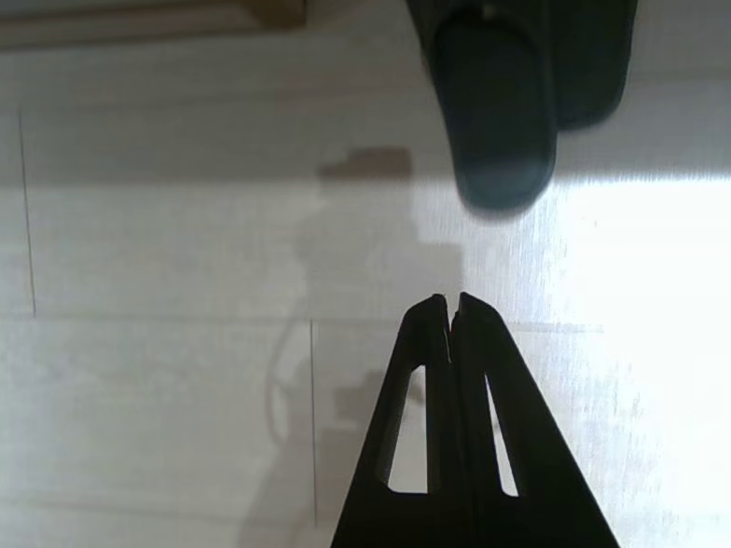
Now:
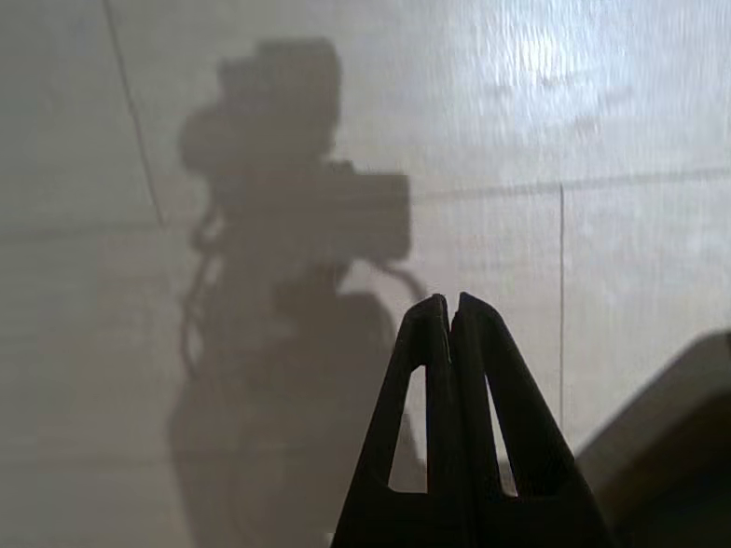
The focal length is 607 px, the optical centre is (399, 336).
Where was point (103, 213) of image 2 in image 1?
[277, 510]
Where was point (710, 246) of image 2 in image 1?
out of view
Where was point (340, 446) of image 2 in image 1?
out of view
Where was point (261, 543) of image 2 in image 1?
out of view
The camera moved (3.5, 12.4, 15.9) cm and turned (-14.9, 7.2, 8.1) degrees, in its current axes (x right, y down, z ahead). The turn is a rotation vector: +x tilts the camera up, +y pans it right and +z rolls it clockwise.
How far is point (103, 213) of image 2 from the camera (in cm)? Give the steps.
In image 1: (277, 510)
Lens distortion: small
Corrected for the turn = (277, 510) rotated by (14.9, -7.2, -8.1) degrees = (217, 371)
Disparity in y = 371 - 213 = 158 px
Pixels from centre = 371 - 336 = 35 px
Depth = (focal length · move down - pixels from centre · move ahead) / disparity = (607 · 12.4 - 35 · 15.9) / 158 = (7526.8 - 556.5) / 158 = 6970.3 / 158 = 44.1 cm
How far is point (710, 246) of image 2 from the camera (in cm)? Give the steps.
In image 1: out of view, so can't triangulate
Depth by eye ≈ 43.0 cm
